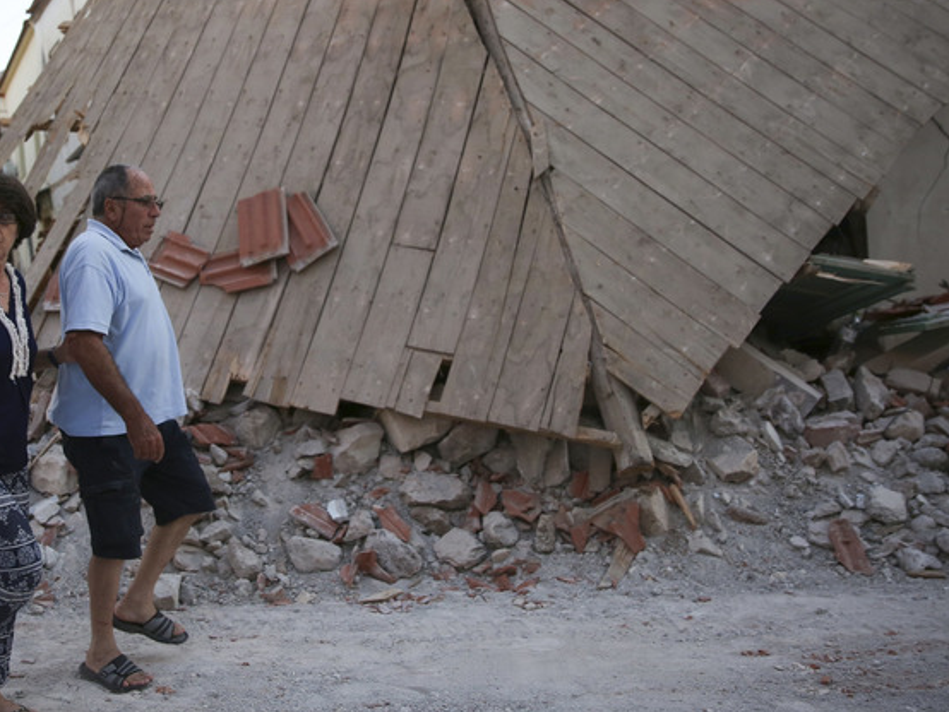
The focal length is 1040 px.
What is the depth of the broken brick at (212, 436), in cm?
526.2
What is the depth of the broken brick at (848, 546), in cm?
473.6
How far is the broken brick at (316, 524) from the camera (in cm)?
487.1
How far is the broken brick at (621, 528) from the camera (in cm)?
473.6
